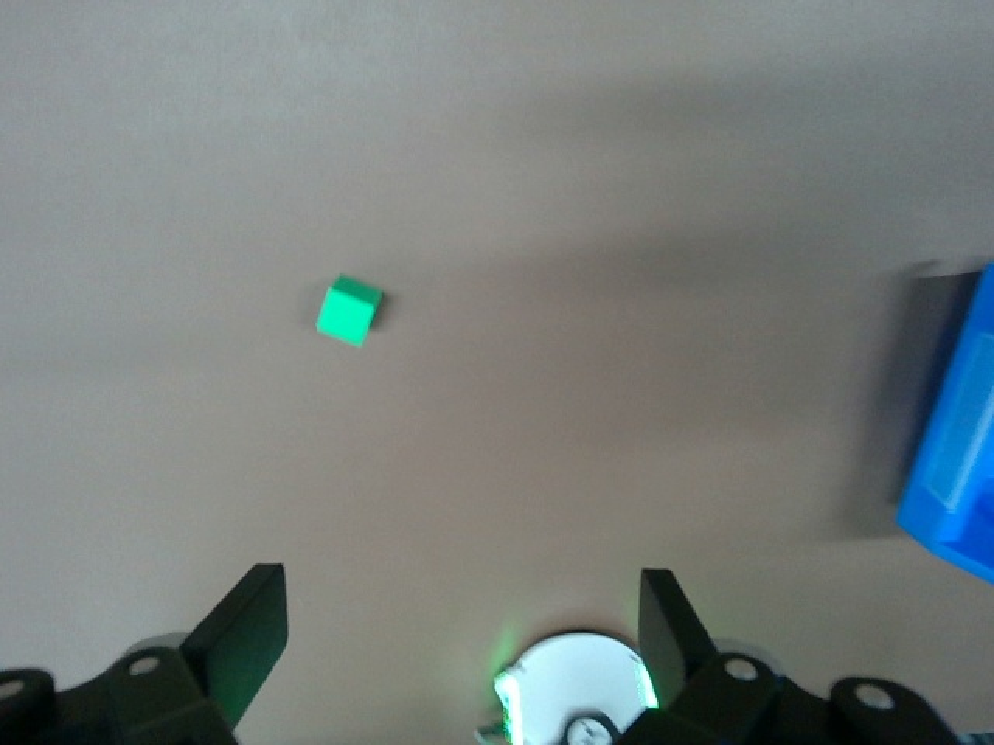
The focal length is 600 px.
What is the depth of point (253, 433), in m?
0.51
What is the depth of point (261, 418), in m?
0.50
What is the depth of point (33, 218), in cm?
42.4
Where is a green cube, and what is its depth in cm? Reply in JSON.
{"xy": [350, 306], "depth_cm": 43.4}
